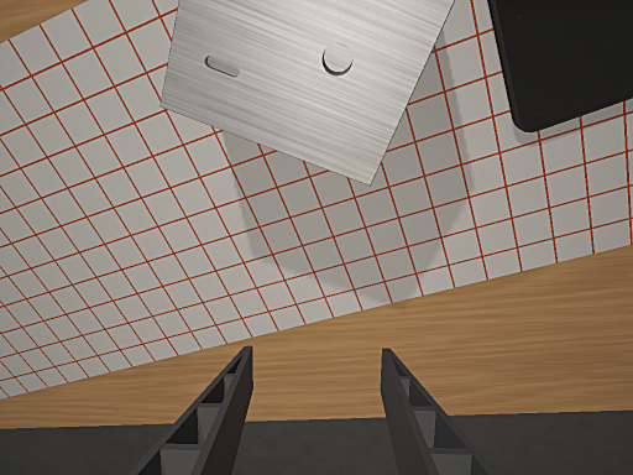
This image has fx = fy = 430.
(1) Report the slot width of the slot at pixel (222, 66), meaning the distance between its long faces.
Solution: 5 mm
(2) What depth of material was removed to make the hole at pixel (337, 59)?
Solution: 13 mm
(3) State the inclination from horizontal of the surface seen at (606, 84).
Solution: 0°
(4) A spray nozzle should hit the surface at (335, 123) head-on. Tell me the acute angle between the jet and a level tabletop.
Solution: 90°
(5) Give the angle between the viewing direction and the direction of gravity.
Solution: 28°
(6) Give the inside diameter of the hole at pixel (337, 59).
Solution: 12 mm
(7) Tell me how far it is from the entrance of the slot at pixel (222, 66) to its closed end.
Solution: 4 mm
